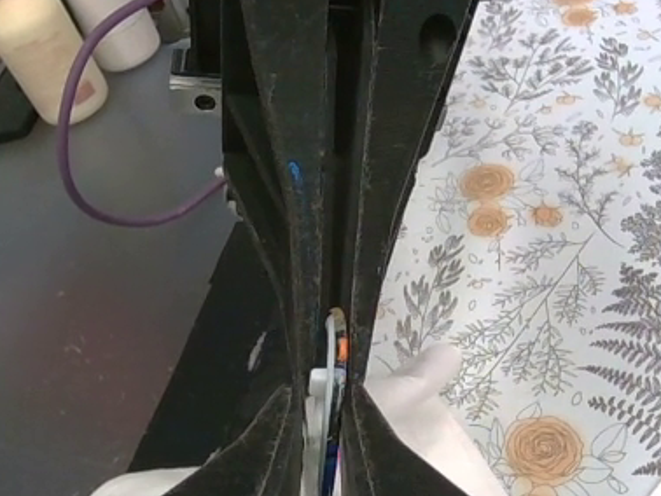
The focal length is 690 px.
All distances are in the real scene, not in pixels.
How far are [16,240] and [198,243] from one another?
18.6 centimetres

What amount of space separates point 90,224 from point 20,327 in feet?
0.37

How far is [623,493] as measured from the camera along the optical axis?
0.33m

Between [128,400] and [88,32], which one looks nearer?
[128,400]

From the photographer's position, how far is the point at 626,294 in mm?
409

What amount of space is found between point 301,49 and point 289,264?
0.05 meters

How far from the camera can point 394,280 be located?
1.518ft

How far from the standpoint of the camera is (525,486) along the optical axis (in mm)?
342

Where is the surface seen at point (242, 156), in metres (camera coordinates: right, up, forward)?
(-0.025, 0.025, 0.196)

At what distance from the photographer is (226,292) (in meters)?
0.50

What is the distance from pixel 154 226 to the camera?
57.3 centimetres

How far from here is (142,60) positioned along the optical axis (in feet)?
2.53

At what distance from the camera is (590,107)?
53.5 cm

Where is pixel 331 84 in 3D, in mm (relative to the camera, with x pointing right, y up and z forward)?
(0, 35, 152)

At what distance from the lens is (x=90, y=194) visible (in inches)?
24.64

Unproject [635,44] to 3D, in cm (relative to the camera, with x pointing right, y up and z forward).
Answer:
(24.9, 16.5, 57.7)

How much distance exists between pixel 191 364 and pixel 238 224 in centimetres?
13.2

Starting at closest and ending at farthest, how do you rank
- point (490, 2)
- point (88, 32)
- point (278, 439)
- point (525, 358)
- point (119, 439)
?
point (278, 439)
point (525, 358)
point (119, 439)
point (490, 2)
point (88, 32)

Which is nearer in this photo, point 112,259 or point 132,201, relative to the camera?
point 112,259

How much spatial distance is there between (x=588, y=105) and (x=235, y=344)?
1.063 feet

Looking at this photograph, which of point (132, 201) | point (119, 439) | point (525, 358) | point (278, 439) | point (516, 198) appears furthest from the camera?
point (132, 201)

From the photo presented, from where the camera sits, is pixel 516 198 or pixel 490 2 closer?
pixel 516 198

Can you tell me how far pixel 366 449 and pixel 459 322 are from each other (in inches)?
13.06
